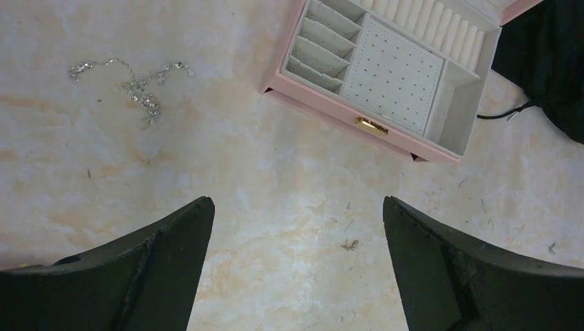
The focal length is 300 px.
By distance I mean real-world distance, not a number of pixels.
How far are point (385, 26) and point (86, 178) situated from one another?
1.126 feet

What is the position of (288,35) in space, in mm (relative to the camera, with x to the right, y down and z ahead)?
(-8, -123, 282)

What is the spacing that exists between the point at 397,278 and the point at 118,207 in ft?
0.938

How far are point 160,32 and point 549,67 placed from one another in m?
0.541

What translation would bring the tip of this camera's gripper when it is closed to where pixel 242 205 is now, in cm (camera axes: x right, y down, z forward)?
(-6.3, 2.7, 19.1)

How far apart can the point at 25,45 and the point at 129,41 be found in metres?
0.089

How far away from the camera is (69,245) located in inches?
11.40

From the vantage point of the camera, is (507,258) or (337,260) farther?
(337,260)

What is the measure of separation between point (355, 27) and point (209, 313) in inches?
13.42

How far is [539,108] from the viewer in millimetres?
482

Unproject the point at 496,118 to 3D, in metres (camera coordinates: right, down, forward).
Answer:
(0.306, -0.073, 0.453)

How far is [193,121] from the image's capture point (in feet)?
1.064

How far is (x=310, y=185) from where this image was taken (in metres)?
0.365

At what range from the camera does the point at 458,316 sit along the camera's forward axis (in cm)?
8.0

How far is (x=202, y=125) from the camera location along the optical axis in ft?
1.074

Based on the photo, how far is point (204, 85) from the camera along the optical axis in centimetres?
32.8

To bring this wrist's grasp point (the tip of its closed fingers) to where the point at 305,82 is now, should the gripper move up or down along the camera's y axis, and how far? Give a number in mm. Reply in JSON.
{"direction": "up", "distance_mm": 96}

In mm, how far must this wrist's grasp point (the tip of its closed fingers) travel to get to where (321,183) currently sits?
222

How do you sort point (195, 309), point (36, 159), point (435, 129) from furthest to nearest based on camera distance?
point (435, 129) > point (195, 309) > point (36, 159)

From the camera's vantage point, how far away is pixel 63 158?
288 mm

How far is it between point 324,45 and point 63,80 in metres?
0.260

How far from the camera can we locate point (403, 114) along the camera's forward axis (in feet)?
1.038

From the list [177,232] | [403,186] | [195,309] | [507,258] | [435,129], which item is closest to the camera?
[507,258]

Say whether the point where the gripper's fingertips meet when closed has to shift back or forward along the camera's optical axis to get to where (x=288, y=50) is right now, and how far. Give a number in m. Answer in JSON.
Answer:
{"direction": "forward", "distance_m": 0.119}

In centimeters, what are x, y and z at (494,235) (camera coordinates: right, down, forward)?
(30.5, 10.8, 45.4)

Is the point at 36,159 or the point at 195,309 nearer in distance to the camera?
the point at 36,159

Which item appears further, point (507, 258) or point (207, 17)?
point (207, 17)
